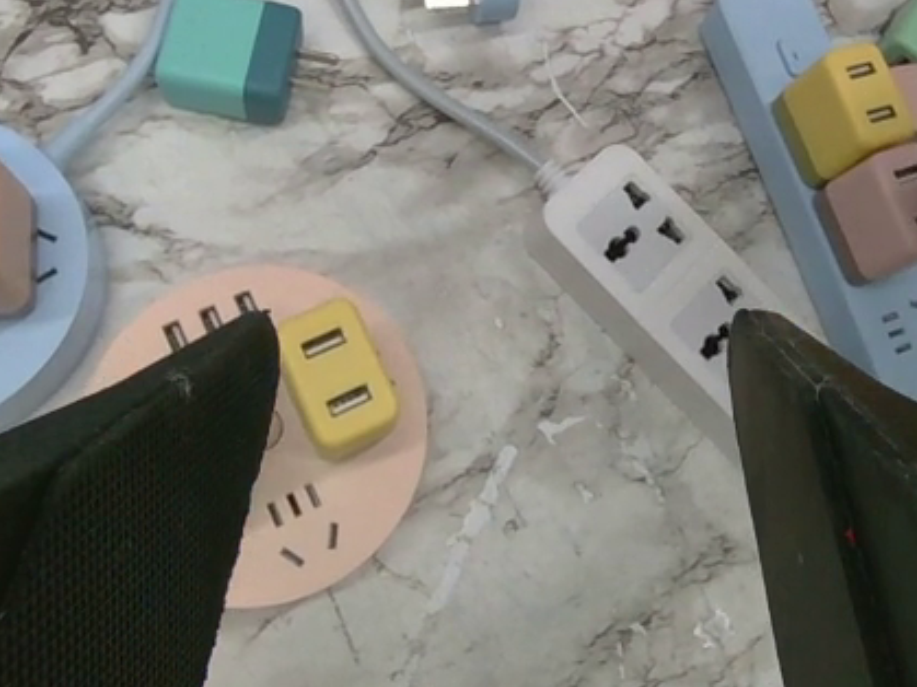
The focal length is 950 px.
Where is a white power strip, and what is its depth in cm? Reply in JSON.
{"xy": [633, 254], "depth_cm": 35.0}
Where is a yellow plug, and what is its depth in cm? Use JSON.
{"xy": [338, 377], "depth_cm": 26.8}
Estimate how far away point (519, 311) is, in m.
0.365
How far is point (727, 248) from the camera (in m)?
0.360
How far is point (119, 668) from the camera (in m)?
0.092
